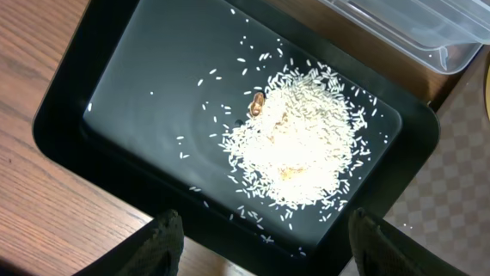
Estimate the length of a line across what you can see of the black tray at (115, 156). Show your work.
Real span ≈ 27.3 cm
Edge pixels: (75, 33), (386, 209)
Span in pixels = √((386 - 75)² + (209 - 33)²) = 357 px
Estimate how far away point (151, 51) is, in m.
0.24
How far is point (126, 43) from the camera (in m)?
0.24
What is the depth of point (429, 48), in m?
0.23
